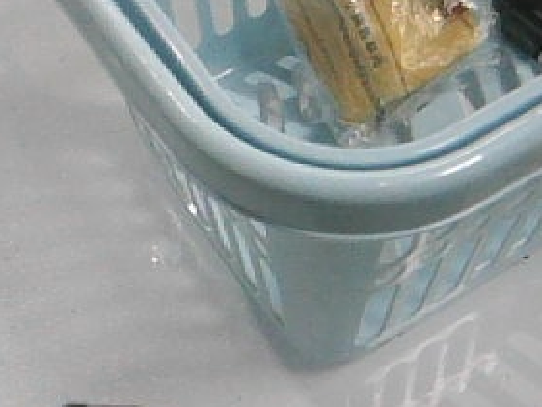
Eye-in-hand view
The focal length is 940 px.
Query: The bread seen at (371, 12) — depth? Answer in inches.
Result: Approximately 16.5 in.
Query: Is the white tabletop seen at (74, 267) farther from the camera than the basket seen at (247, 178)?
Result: Yes
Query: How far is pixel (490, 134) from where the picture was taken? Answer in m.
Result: I'd estimate 0.240 m.
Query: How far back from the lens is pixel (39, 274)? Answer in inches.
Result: That's 16.9 in.
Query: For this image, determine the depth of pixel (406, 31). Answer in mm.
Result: Pixel (406, 31) sits about 421 mm away.
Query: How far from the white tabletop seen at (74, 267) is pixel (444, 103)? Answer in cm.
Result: About 19.6 cm, straight-line.
